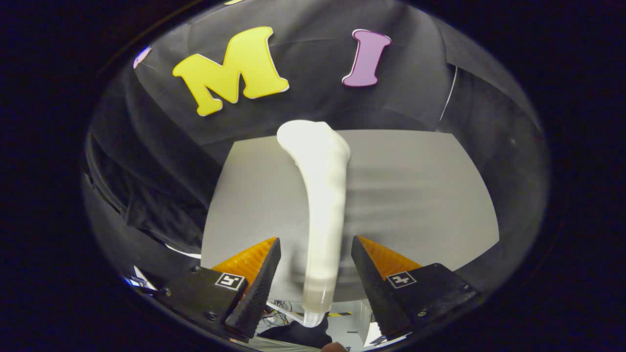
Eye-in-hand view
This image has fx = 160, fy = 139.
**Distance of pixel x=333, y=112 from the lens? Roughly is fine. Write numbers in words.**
fifty-eight centimetres

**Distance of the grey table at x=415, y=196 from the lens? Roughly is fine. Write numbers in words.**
twenty-two centimetres

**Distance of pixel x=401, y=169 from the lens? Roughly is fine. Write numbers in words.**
twenty-six centimetres

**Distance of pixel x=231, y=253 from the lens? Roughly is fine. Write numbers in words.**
nineteen centimetres

